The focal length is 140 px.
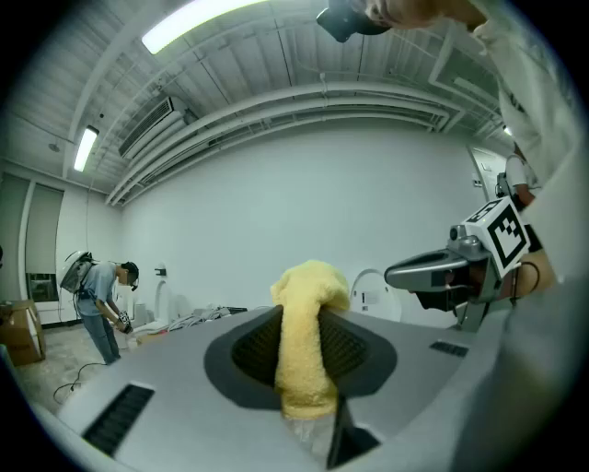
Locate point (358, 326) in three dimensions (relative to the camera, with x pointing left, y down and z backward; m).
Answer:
(-0.034, 0.049, -0.064)

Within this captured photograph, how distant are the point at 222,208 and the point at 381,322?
1.591 meters

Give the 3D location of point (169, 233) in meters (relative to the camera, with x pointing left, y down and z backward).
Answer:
(1.692, -0.040, -1.505)

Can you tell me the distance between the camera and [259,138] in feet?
4.589

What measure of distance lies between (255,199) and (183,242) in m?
1.077

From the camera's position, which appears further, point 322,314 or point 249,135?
point 249,135

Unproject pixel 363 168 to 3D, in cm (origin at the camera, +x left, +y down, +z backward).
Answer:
(-64.9, -65.3, -116.9)

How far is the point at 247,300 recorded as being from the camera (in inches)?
48.07

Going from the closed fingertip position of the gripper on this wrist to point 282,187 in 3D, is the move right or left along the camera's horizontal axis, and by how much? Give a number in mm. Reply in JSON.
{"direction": "left", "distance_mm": 122}

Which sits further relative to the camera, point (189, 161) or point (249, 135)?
point (189, 161)

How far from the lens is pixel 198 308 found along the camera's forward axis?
1.314 meters

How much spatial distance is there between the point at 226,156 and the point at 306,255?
1504 mm

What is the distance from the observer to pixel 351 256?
1114 millimetres

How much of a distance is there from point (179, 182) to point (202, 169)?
48.2 cm

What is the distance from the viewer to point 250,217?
1.304 meters

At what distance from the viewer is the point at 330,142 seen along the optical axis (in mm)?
1245

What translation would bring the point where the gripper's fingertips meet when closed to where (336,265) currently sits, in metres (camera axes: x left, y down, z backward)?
(-0.340, 0.186, -1.016)

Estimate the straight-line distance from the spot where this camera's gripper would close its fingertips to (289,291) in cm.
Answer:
1.7

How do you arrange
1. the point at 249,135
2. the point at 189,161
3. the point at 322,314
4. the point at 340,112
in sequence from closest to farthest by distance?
1. the point at 322,314
2. the point at 340,112
3. the point at 249,135
4. the point at 189,161

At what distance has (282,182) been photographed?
1.289 meters

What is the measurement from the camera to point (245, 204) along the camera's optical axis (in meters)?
1.331

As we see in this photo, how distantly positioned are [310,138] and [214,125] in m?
1.054

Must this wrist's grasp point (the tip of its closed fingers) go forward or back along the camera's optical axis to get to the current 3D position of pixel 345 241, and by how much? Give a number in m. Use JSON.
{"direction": "forward", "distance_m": 1.024}

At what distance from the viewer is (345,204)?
1.167 meters

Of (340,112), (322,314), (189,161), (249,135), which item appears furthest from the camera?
(189,161)

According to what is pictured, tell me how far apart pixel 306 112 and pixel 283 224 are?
1.214 meters

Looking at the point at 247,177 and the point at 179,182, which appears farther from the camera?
the point at 179,182
